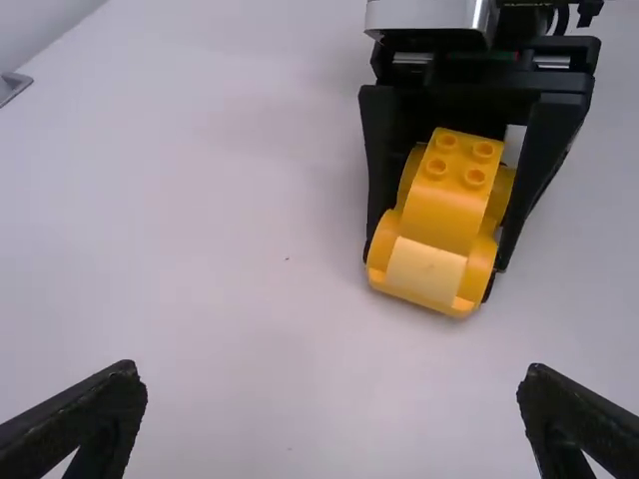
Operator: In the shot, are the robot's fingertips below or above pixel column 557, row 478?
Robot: above
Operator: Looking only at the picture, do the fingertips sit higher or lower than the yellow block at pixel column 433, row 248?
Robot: lower
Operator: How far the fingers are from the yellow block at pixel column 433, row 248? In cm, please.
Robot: 9.7
